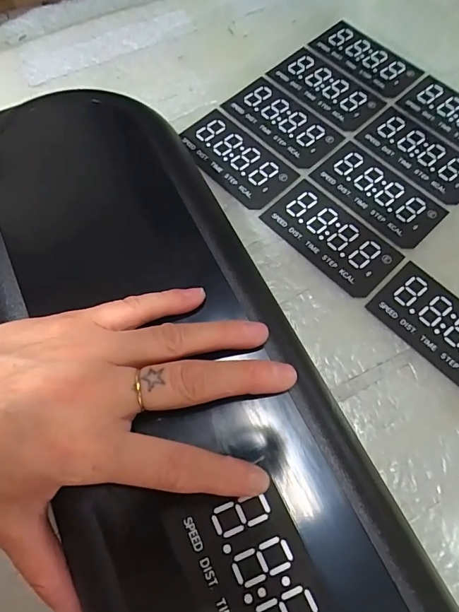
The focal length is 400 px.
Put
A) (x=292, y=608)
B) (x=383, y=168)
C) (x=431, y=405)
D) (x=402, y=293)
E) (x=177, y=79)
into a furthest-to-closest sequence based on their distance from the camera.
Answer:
(x=177, y=79), (x=383, y=168), (x=402, y=293), (x=431, y=405), (x=292, y=608)

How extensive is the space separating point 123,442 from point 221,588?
0.071m

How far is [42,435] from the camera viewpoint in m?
0.155

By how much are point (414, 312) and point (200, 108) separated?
22.9 cm

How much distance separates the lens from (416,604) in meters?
0.157

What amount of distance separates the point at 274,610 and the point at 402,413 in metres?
0.129

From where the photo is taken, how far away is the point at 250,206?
0.954 ft

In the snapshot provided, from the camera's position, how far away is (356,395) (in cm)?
23.9

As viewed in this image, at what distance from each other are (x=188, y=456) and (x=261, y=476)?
0.114 ft

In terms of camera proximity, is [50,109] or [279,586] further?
[50,109]

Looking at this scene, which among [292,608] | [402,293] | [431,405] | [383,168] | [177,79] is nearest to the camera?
[292,608]

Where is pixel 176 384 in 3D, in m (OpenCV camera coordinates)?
(-0.022, 0.033, 0.169)

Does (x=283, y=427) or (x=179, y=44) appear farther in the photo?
(x=179, y=44)

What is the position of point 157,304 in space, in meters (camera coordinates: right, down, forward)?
(-0.035, -0.001, 0.195)

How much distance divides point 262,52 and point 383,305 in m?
0.248

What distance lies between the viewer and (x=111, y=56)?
346 millimetres

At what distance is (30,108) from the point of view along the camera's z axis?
26.9cm

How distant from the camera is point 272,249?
0.915ft

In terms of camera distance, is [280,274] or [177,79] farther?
[177,79]

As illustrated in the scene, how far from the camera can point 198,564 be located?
16.5 cm

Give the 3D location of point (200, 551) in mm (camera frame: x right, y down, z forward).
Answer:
(-12, 101, 166)

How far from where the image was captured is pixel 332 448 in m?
0.181

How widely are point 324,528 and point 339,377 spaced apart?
0.095 metres
